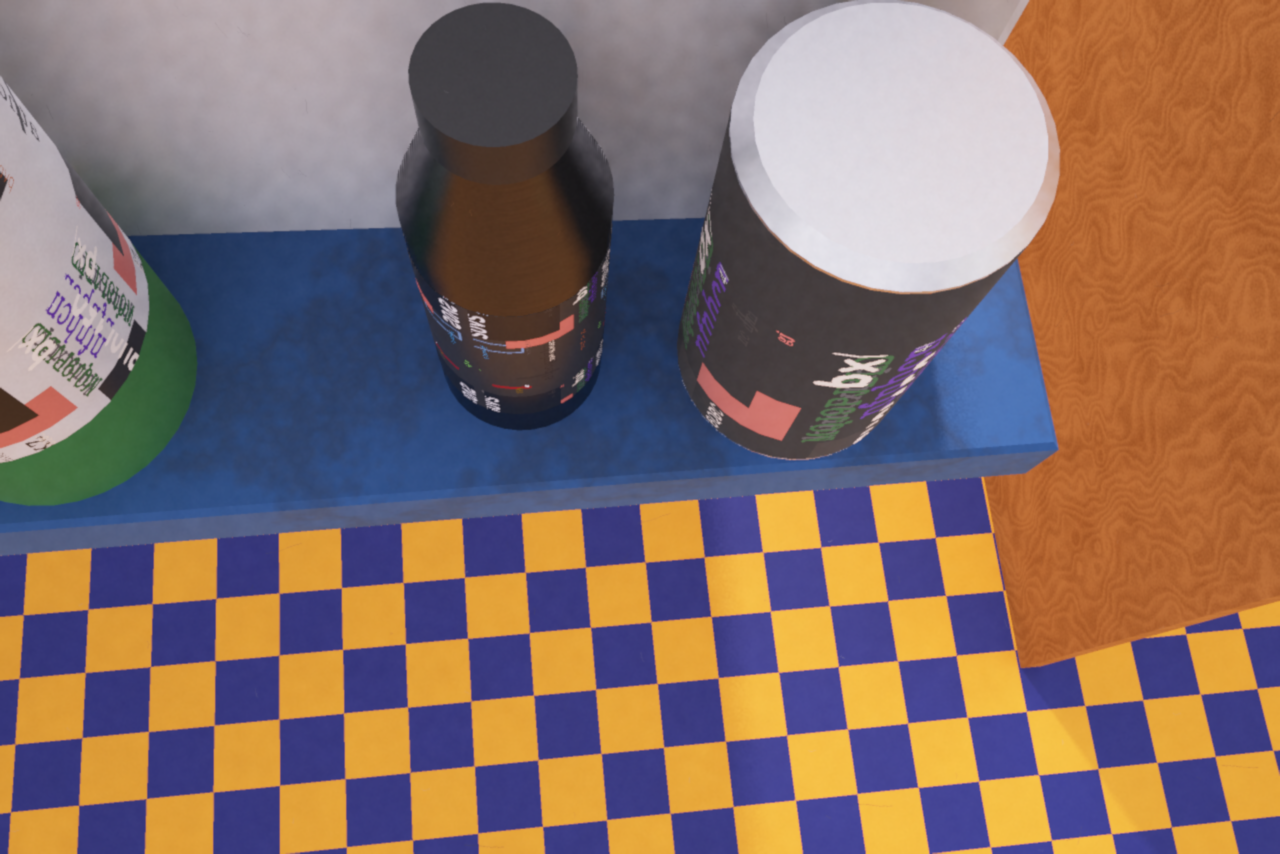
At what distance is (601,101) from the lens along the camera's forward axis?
28.9 centimetres

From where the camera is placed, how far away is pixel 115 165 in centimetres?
30.1

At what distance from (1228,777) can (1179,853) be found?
86 mm

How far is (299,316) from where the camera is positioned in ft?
1.094

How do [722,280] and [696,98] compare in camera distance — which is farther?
[696,98]

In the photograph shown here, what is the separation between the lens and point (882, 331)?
235 mm

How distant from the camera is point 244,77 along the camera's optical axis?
0.269 meters

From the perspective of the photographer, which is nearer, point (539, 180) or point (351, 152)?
point (539, 180)

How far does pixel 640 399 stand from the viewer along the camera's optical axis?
0.332 meters

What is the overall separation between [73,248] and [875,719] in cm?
92.8

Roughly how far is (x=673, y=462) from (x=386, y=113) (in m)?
0.121

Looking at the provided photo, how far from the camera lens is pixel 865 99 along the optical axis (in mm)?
224

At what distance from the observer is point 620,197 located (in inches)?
13.22

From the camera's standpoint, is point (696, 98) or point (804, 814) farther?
point (804, 814)

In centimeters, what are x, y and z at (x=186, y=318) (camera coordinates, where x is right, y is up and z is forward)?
(-13.0, 3.1, 32.9)

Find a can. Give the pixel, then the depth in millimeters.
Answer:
(857,219), 216 millimeters

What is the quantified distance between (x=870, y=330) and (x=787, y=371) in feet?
0.111

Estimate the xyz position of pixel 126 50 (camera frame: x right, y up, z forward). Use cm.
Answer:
(-11.5, 8.4, 25.7)
